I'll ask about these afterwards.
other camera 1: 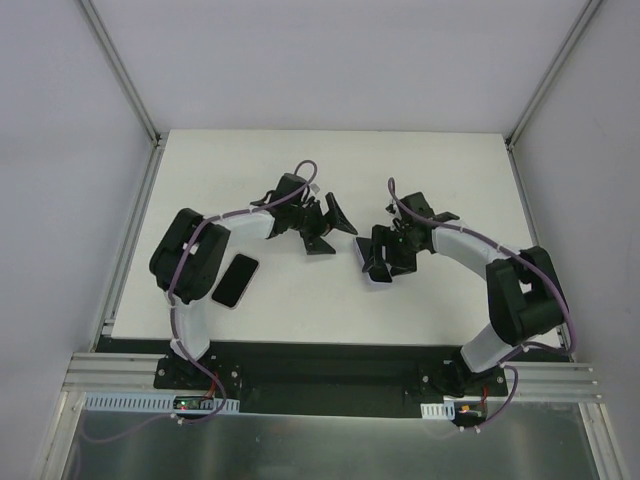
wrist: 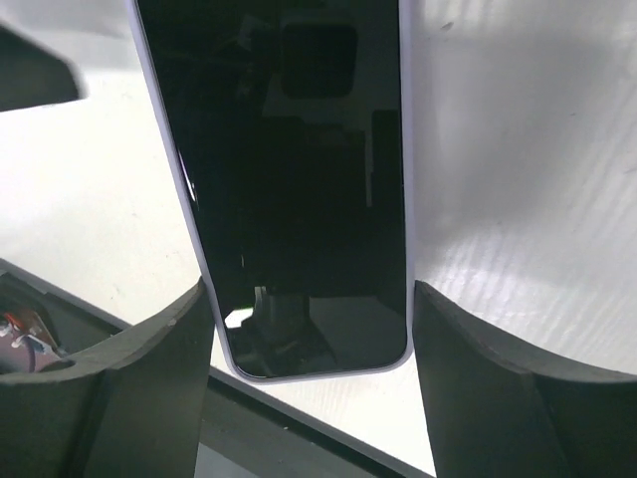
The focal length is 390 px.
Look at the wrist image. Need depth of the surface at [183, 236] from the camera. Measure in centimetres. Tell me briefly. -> Around 22.2 centimetres.
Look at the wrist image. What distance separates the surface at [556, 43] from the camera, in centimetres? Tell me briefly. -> 9.9 centimetres.
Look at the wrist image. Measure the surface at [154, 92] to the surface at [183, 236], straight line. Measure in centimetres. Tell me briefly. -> Approximately 12.3 centimetres.
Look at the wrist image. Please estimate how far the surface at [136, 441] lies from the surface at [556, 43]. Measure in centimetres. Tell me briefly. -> Just about 13.5 centimetres.
